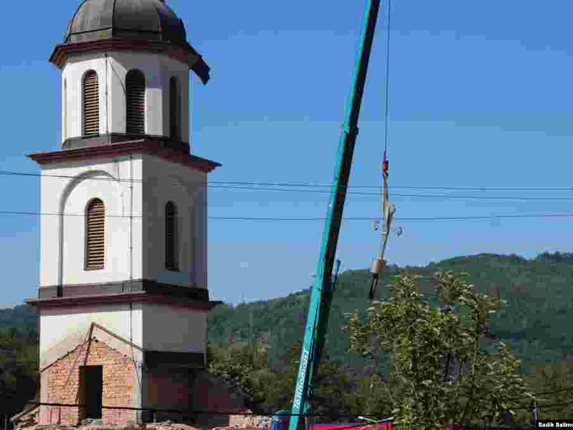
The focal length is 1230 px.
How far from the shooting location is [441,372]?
2915 cm

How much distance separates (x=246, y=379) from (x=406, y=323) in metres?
44.5

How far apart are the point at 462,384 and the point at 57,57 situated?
77.7 feet

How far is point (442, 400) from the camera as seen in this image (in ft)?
92.9

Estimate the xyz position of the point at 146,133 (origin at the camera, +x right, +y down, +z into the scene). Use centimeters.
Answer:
(-511, -296, 4507)

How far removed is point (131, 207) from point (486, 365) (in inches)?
741

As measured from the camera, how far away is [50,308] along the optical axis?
4480 cm

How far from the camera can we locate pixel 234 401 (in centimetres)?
4575

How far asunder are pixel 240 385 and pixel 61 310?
2593 cm

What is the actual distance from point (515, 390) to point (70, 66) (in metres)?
23.8

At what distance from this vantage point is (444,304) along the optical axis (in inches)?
1159

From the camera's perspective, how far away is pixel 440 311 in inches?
1129

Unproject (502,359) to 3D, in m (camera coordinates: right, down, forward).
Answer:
(5.05, 3.37, 28.83)

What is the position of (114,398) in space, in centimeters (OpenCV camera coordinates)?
(-600, 638, 4304)

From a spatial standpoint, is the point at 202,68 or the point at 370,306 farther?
the point at 202,68

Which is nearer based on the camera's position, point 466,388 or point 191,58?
point 466,388

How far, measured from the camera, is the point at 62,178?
149 feet

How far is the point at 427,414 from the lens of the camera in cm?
2831

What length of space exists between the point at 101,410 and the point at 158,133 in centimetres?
1017

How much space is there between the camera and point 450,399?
28.4m
